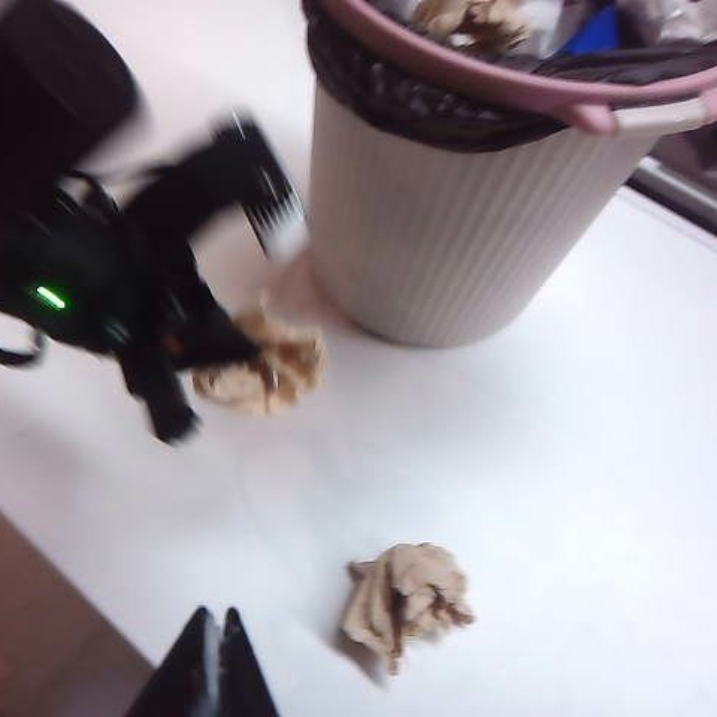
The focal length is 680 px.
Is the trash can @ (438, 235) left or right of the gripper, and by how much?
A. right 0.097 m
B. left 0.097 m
A
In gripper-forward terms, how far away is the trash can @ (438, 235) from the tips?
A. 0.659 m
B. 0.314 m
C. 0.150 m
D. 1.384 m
B
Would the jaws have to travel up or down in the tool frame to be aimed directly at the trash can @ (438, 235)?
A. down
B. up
A
